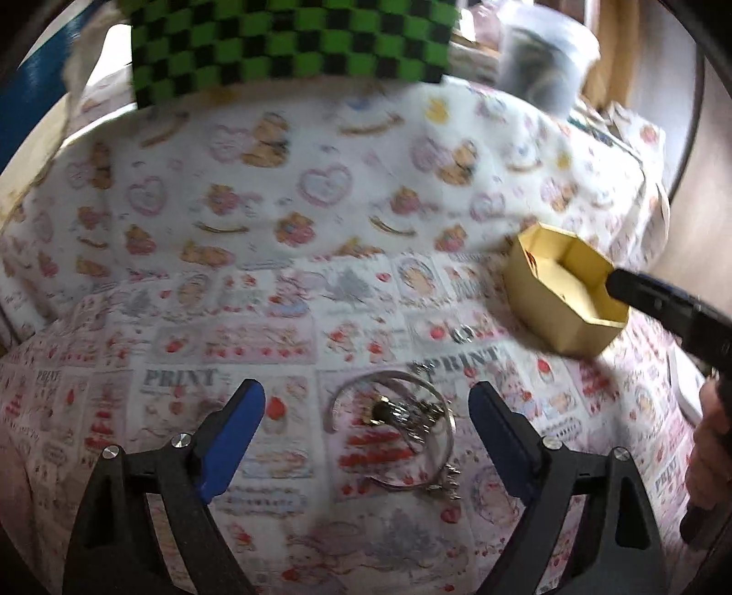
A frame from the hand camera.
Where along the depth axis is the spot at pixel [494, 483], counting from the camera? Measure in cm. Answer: about 11.5 cm
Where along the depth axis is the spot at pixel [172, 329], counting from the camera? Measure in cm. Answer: about 15.9 cm
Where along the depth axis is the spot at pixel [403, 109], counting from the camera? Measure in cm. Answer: about 14.1 cm
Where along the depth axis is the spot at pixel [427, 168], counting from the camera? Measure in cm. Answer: about 17.6 cm
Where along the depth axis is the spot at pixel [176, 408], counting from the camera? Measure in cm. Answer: about 12.3 cm
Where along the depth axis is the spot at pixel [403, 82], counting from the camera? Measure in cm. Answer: about 12.6 cm
